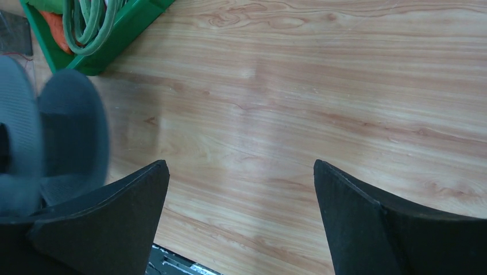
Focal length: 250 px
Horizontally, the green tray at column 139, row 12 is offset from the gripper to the left.
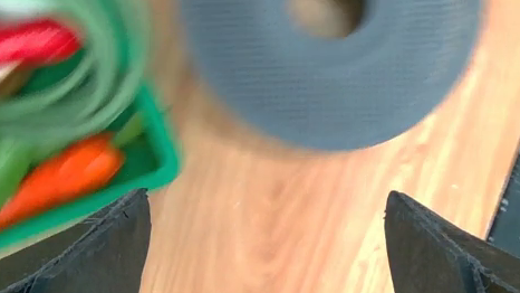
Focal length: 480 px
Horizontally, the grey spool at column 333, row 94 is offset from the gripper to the right.
